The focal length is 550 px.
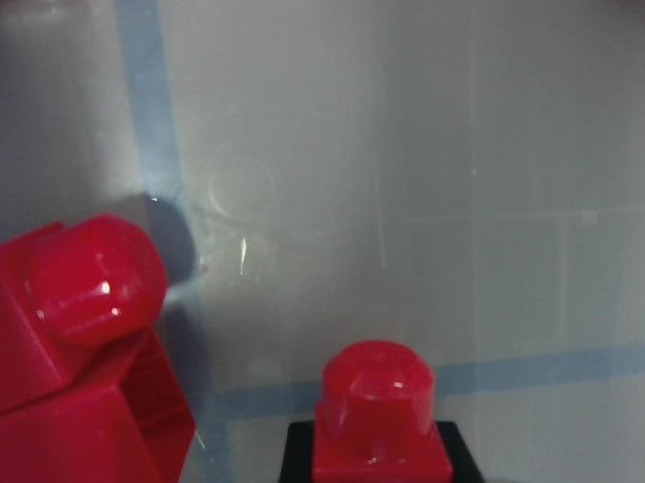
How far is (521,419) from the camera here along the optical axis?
0.164 m

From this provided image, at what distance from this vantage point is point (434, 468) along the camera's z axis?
0.118 metres

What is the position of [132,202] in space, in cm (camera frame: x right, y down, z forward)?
(-4.8, -1.0, 14.1)

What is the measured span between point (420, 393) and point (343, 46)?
0.084 meters

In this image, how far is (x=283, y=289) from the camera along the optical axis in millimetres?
149

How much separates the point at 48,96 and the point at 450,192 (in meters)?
0.103

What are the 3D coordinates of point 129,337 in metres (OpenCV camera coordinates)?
(-0.046, 0.023, 0.130)

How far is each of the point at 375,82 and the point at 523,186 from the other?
4.8cm

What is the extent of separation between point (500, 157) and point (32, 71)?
0.117 meters

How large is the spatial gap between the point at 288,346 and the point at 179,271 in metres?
0.036

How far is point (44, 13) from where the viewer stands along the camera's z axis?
0.130 metres

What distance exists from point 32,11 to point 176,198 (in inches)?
2.08

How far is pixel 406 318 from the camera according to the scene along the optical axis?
15.4 centimetres

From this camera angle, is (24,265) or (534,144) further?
(534,144)

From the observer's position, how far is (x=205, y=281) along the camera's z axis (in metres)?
0.147

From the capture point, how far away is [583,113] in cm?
14.5

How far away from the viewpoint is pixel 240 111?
138 mm

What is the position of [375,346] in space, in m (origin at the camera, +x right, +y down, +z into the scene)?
(0.013, 0.026, 0.136)

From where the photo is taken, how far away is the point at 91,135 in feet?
0.448

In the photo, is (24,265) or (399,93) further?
(399,93)

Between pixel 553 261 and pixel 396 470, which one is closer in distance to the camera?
pixel 396 470
